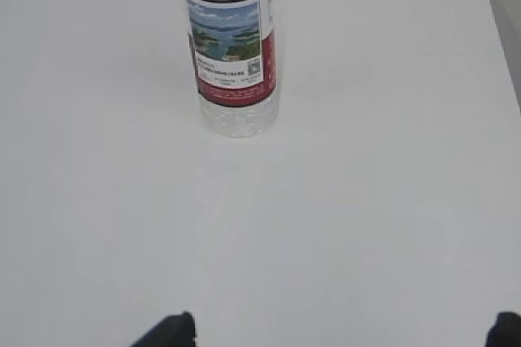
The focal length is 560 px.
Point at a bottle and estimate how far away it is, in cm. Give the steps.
Location: (230, 48)
Edges: (190, 50), (275, 45)
Size in pixels = √((275 − 190)² + (50 − 45)²) = 85 px
True size ≈ 6.1 cm
Depth = focal length × true size ÷ size in pixels = 560 × 6.1 ÷ 85 = 40.2 cm
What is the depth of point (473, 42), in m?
0.571
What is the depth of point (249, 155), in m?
0.456
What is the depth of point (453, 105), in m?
0.511
